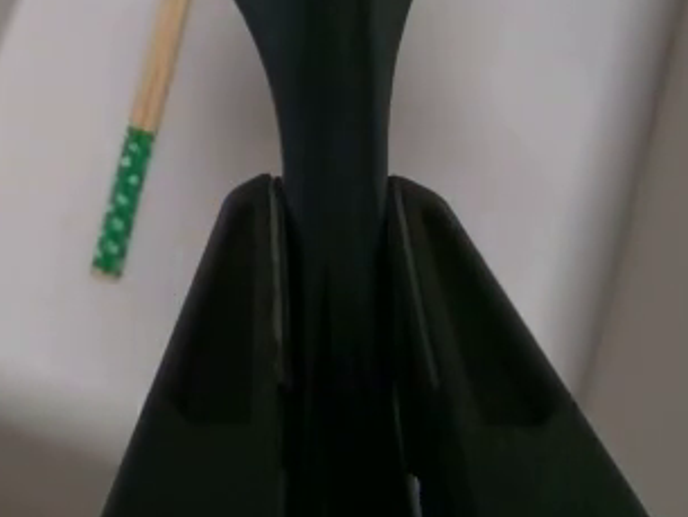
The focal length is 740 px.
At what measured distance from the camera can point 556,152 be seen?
400 millimetres

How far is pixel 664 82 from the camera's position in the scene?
386 millimetres

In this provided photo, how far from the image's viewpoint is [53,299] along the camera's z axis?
1.175 ft

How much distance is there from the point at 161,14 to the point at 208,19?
0.025m

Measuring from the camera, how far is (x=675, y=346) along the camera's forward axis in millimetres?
302

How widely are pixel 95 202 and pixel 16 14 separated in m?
0.105

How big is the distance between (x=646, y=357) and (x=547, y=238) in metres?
0.090

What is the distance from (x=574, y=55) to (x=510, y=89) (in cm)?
4.0

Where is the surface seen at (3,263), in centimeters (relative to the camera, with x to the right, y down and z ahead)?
(-17.1, 0.2, 35.6)

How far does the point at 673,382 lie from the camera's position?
0.961 feet

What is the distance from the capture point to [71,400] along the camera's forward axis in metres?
0.353

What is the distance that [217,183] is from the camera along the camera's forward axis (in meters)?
0.375

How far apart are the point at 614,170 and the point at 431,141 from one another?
0.094m

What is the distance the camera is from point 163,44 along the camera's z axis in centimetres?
37.7

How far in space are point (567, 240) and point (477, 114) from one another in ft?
0.265

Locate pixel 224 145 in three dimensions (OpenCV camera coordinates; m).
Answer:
(-0.063, -0.059, 0.377)

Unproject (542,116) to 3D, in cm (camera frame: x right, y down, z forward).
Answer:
(10.5, -7.7, 40.2)

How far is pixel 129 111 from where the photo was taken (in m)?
0.373
